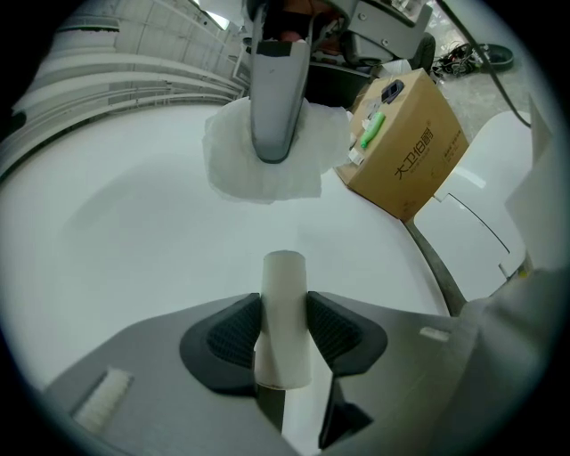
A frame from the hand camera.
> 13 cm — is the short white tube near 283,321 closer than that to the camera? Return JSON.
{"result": true}
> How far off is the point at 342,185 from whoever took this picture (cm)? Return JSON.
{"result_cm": 66.6}
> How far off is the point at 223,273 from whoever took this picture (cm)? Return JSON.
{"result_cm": 17.2}
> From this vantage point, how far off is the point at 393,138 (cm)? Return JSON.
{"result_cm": 48.6}
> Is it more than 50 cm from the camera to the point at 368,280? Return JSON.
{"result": false}
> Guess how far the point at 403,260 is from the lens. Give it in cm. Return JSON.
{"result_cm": 42.0}
